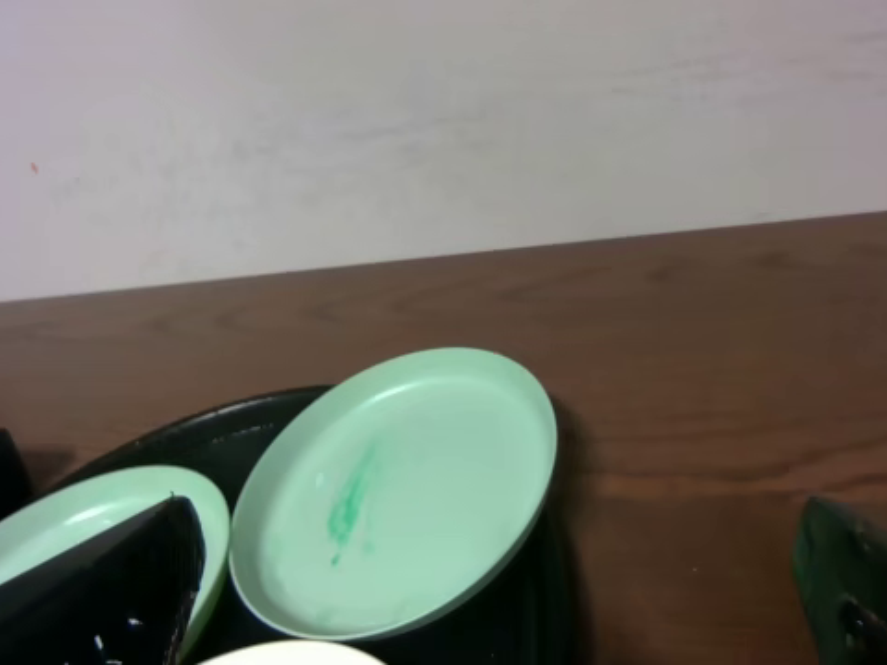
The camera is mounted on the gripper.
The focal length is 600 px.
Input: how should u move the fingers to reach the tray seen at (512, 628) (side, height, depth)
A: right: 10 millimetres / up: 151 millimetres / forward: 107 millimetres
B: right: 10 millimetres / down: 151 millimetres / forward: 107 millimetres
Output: B
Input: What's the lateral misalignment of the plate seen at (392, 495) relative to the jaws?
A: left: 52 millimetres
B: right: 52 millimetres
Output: A
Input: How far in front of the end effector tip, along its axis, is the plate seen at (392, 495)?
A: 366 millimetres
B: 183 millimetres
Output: B
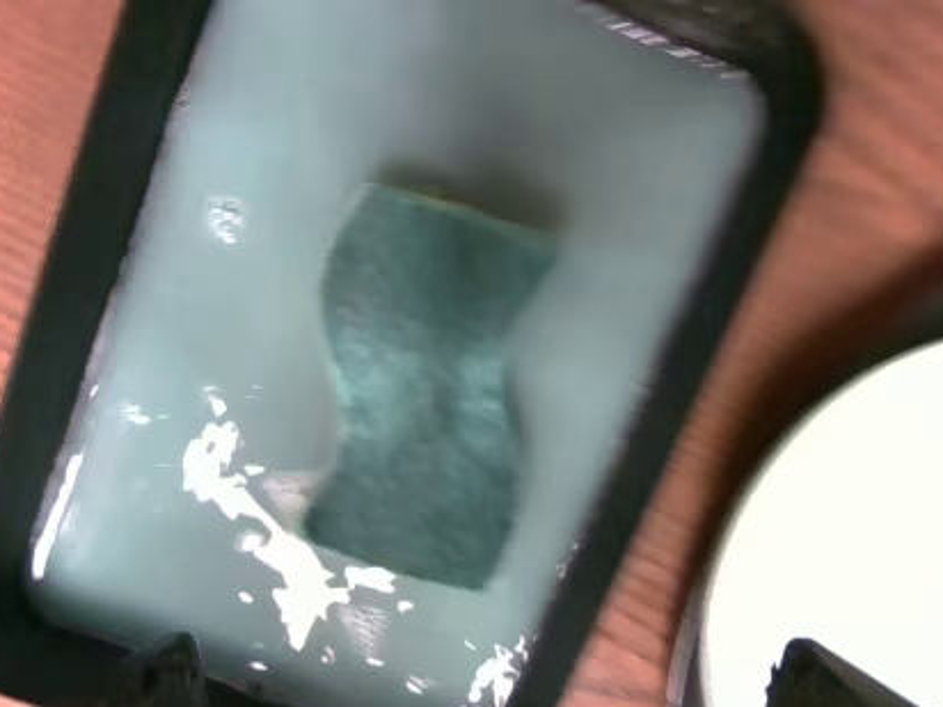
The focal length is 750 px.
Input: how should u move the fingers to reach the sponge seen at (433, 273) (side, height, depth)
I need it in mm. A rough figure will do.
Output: Left: 16 millimetres / up: 13 millimetres / forward: 142 millimetres.
